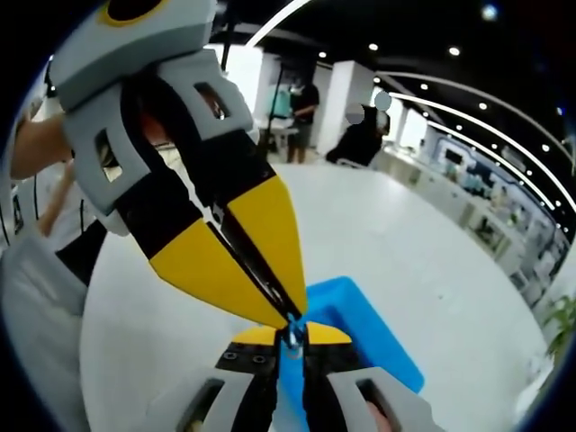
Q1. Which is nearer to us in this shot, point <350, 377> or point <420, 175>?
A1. point <350, 377>

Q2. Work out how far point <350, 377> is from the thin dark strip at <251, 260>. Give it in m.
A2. 0.058

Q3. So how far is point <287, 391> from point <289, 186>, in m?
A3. 0.504

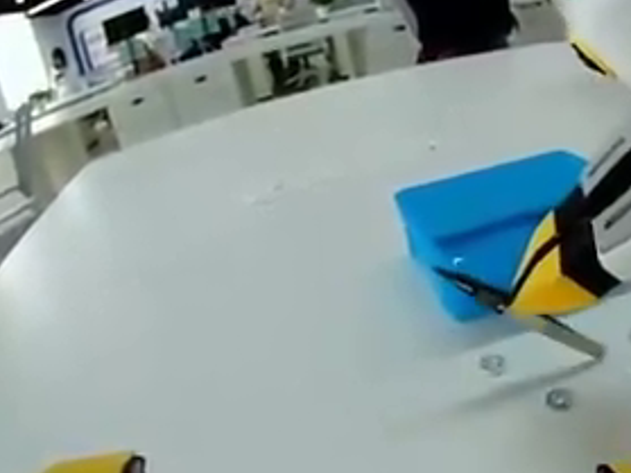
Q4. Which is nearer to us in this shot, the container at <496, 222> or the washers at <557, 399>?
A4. washers

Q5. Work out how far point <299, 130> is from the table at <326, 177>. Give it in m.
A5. 0.253

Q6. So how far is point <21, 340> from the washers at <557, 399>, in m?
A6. 0.506

